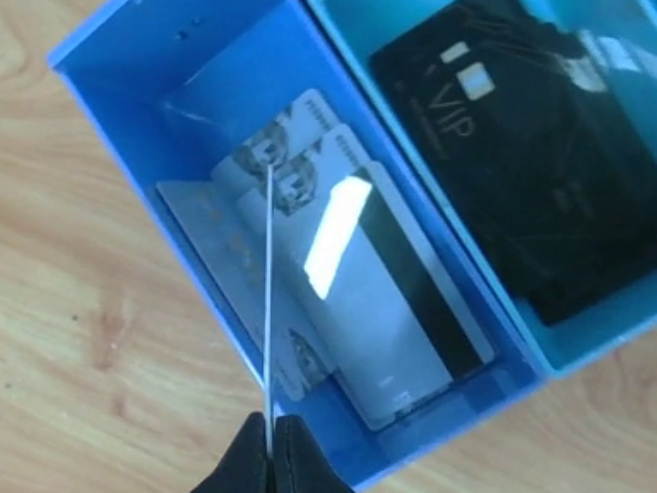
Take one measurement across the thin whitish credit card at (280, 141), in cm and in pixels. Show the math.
Actual span ~ 5.1 cm
Endpoints: (223, 189), (326, 103)
Span in the image = sqrt((326 - 223)**2 + (189 - 103)**2) = 134 px
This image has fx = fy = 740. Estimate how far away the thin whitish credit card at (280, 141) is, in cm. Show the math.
Distance = focal length * actual span / span in the image = 740 * 5.1 / 134 = 28.2 cm
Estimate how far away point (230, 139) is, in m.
0.293
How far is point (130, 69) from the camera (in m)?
0.259
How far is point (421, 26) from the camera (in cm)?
26.5
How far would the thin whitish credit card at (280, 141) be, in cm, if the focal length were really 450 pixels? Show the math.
Distance = focal length * actual span / span in the image = 450 * 5.1 / 134 = 17.1 cm
